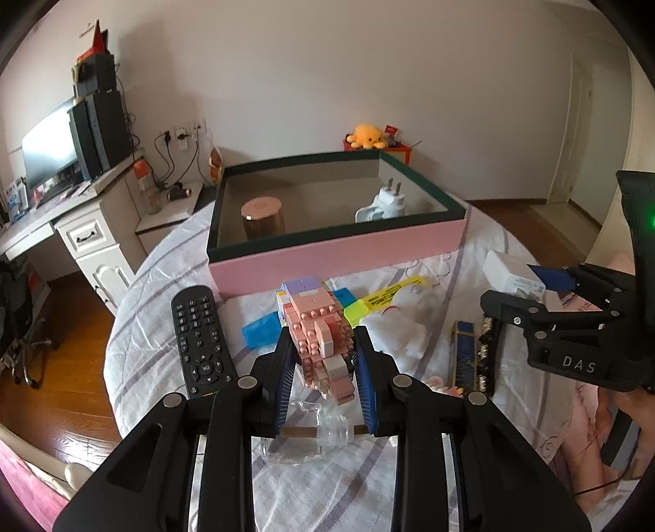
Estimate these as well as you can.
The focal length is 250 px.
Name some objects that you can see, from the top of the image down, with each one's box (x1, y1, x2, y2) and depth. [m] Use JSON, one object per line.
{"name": "orange plush toy", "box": [346, 124, 387, 150], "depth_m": 1.101}
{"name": "clear plastic bottle", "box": [133, 159, 162, 215], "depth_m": 0.901}
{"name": "white power adapter", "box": [355, 179, 405, 223], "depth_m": 0.266}
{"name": "pink box", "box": [209, 219, 465, 298], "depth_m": 0.224}
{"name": "black remote control", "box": [172, 285, 238, 399], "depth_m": 0.168}
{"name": "white plush toy", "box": [360, 285, 443, 373], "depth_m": 0.157}
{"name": "clear plastic bottle", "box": [260, 401, 354, 465], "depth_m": 0.141}

